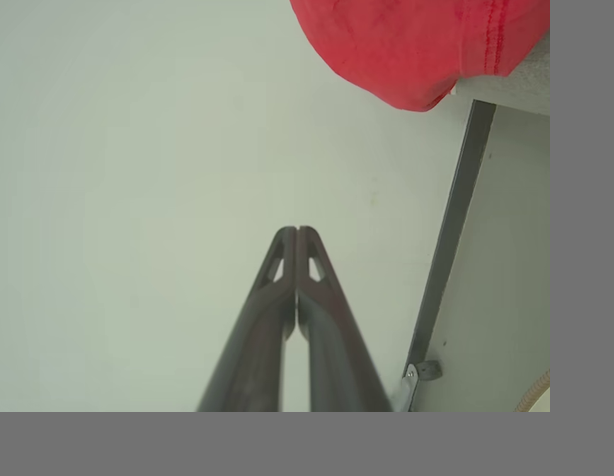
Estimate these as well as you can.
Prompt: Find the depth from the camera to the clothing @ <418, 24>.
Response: 6.9 inches

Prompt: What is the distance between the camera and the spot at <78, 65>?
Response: 20.6 inches

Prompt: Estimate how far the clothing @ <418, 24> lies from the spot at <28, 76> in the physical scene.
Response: 21.6 inches

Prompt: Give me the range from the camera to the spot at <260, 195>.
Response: 25.0 inches

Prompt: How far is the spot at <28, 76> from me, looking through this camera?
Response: 20.6 inches

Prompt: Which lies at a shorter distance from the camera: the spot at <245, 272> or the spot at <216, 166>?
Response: The spot at <216, 166>

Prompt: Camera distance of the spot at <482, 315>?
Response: 25.6 inches

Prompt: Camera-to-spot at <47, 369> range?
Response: 29.3 inches

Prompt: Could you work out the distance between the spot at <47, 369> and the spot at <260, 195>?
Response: 23.2 inches

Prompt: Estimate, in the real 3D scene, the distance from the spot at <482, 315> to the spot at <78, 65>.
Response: 32.3 inches

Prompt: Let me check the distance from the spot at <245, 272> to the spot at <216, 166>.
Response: 8.8 inches

